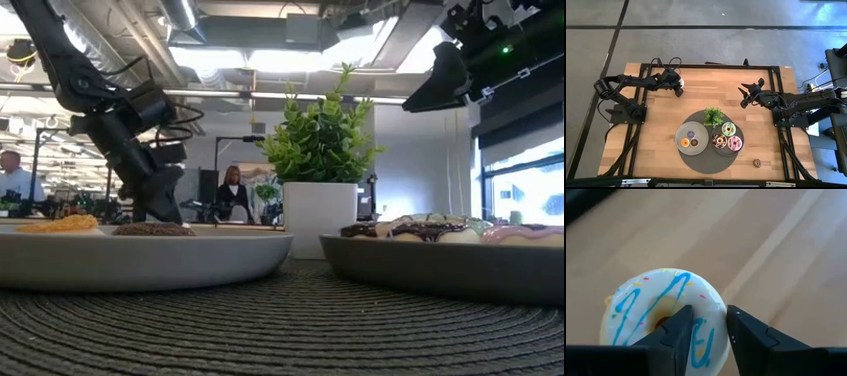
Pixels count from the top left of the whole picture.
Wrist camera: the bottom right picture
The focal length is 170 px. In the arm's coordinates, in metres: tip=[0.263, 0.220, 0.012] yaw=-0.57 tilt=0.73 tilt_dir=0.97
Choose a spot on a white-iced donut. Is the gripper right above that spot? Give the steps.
White-iced donut: pixel (644, 316)
Where the gripper would land: (710, 313)
Gap right in the image ≈ -0.040 m
Gap up in the image ≈ -0.004 m
Image right, in the arm's axes = (cos(yaw), sin(yaw)) = (cos(-0.57), sin(-0.57)) = (0.842, -0.540)
Image up, in the arm's axes = (-sin(yaw), cos(yaw)) = (0.540, 0.842)
Move = gap right × image right + gap up × image up = -0.040 × (0.842, -0.540) + (-0.004) × (0.540, 0.842) = (-0.036, 0.018) m
New position = tip + move = (0.263, 0.220) + (-0.036, 0.018) = (0.227, 0.238) m
Distance to move = √((-0.036)² + 0.018²) = 0.040 m
Lined up (within 0.02 m)? 0.040 ≥ 0.02, so no
